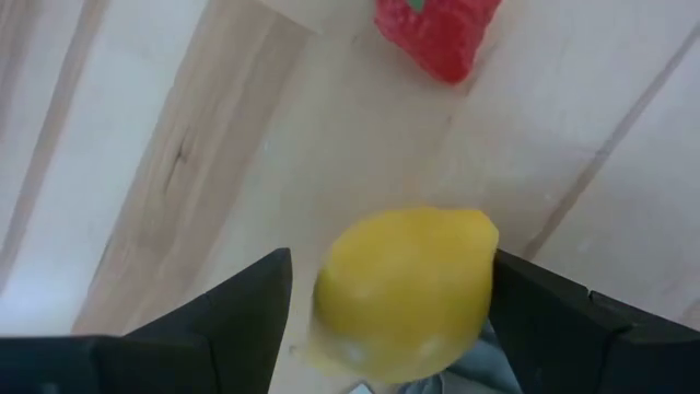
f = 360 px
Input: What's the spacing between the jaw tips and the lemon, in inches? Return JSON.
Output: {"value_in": 1.0}
